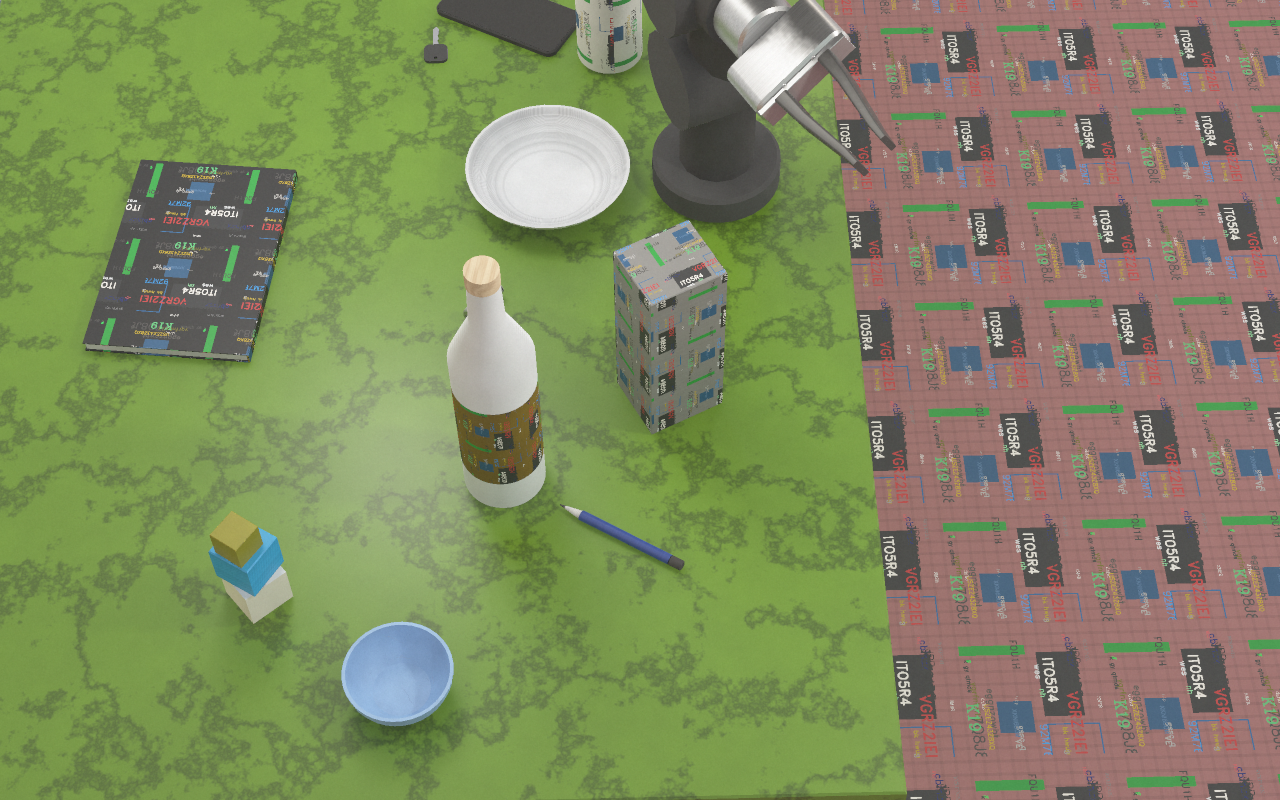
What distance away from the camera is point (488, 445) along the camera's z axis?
1.773 metres

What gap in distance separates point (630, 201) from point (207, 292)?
0.436m

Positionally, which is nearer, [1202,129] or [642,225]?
[642,225]

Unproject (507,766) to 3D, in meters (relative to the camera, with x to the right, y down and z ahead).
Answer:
(-0.112, 0.310, 1.707)

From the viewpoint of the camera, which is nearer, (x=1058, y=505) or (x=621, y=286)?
(x=621, y=286)

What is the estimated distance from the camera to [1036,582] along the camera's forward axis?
2.747m

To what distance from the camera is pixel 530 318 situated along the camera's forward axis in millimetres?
1983

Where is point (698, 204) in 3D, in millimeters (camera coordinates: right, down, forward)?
(59, -197, 2028)

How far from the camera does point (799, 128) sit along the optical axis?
212.6 cm

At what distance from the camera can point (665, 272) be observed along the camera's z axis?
5.779 feet

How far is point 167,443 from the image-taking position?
1901 millimetres

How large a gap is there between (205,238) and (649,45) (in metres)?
0.487

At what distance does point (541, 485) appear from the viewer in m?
1.867

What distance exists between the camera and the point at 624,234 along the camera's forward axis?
6.707 ft

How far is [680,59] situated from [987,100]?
147.6 centimetres

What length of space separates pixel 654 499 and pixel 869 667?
10.06 inches

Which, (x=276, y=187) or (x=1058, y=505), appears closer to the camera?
(x=276, y=187)
